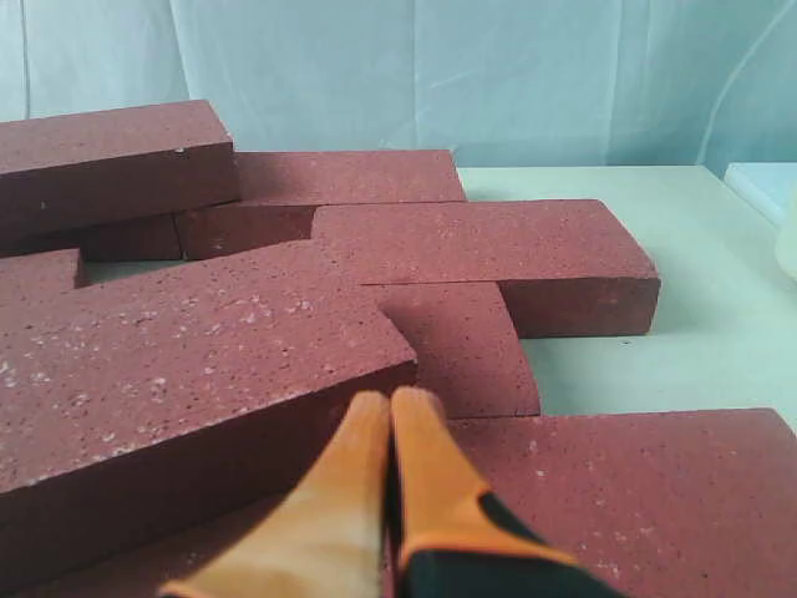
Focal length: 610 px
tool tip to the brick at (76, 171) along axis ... 33.6 centimetres
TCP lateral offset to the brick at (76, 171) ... 22.2 centimetres to the left
